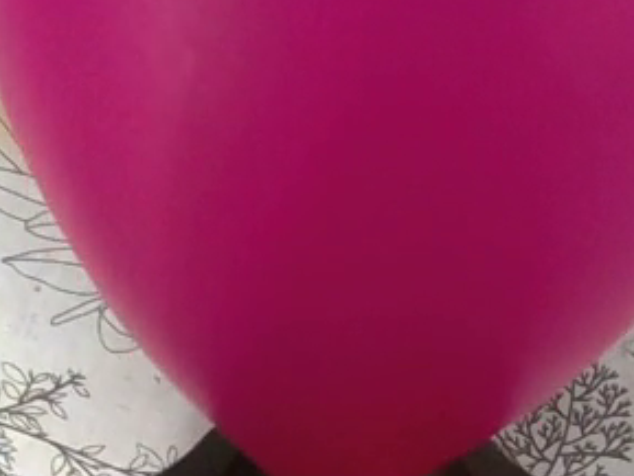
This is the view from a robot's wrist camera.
camera range to the point at (516, 341): 10.0cm
camera range to the point at (187, 60): 8.7cm
camera range to the point at (152, 470): 16.5cm
camera range to the point at (165, 69): 8.8cm
camera range to the point at (284, 88): 8.6cm
